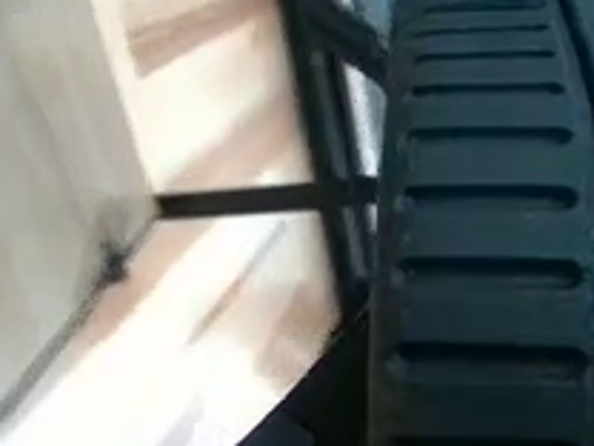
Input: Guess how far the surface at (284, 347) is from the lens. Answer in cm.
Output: ~59.7 cm
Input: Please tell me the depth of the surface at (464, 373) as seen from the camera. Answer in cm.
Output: ~6.1 cm
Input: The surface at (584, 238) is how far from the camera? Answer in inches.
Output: ~2.5 in
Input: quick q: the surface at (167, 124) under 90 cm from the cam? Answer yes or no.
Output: Yes
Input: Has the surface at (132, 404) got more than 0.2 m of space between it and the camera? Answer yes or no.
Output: Yes
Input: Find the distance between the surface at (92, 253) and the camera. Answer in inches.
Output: ~12.1 in
